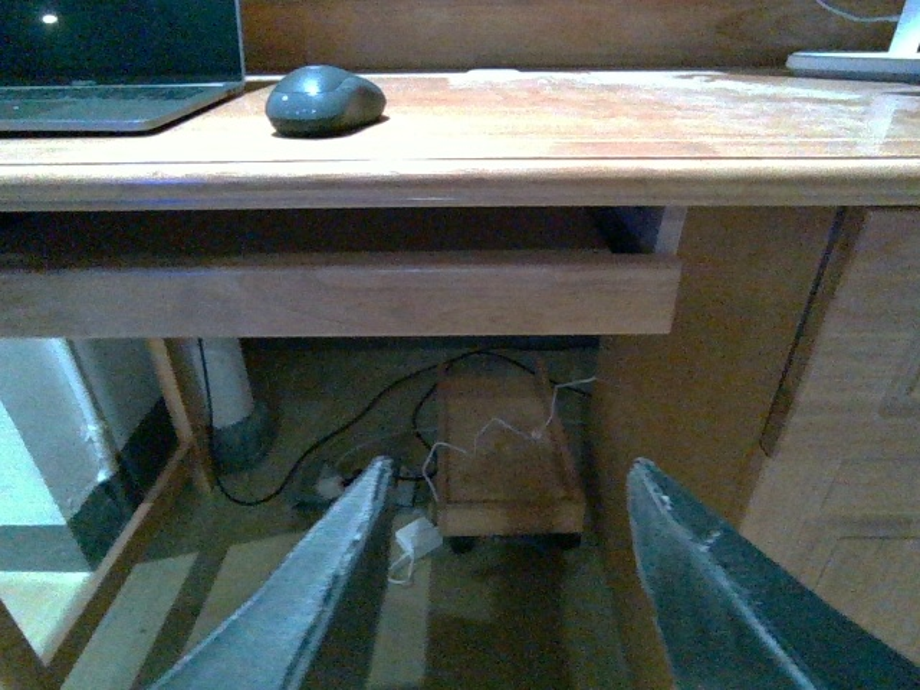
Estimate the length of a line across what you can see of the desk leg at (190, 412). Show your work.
Real size ≈ 7.2 cm
Edges: (171, 418), (206, 408)
Size in the image = √((206 - 171)² + (418 - 408)²) = 36 px
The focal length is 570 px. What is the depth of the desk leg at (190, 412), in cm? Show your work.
Depth = focal length · real size / size in the image = 570 · 7.2 / 36 = 114.0 cm
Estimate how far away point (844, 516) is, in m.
0.467
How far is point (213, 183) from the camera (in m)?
0.308
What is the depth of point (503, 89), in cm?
56.6
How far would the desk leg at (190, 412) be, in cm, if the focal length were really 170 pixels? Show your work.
Depth = focal length · real size / size in the image = 170 · 7.2 / 36 = 34.0 cm
